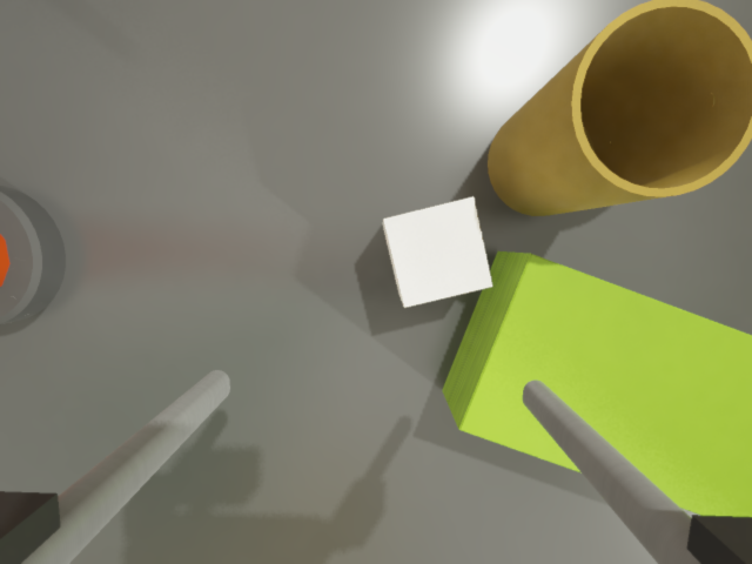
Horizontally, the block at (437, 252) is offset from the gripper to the right.
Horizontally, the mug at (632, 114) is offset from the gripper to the right.
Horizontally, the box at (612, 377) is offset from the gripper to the right.
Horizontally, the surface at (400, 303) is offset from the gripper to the right.
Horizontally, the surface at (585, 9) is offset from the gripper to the right.
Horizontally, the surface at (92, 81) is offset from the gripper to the left.
